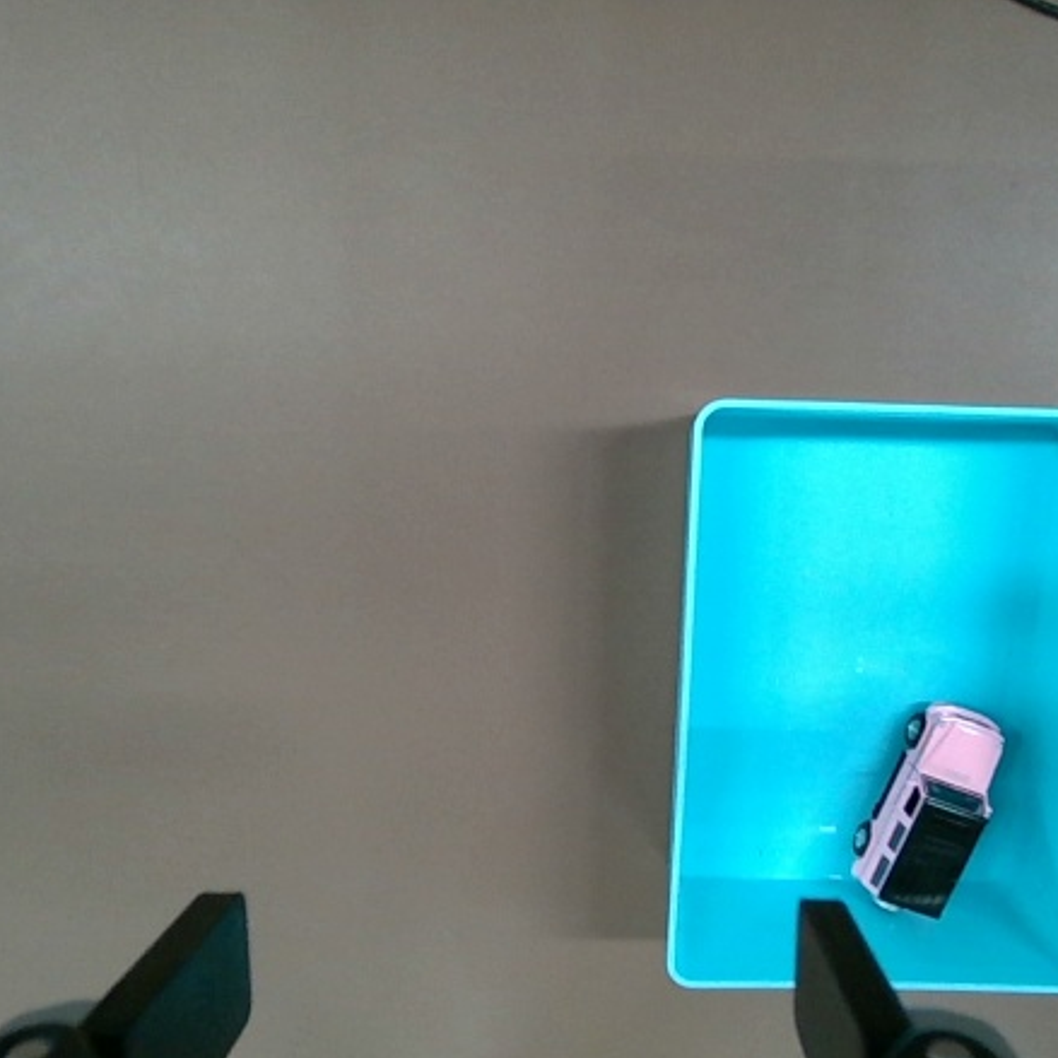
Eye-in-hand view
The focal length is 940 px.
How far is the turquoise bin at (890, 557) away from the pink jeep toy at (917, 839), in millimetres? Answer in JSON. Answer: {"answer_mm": 160}
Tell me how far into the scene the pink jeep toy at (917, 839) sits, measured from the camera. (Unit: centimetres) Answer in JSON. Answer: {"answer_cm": 52.0}
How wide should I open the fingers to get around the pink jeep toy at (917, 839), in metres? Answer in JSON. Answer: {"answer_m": 0.056}
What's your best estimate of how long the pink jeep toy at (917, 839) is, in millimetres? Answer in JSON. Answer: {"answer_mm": 119}
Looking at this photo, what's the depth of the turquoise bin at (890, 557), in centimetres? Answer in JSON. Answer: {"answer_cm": 53.8}
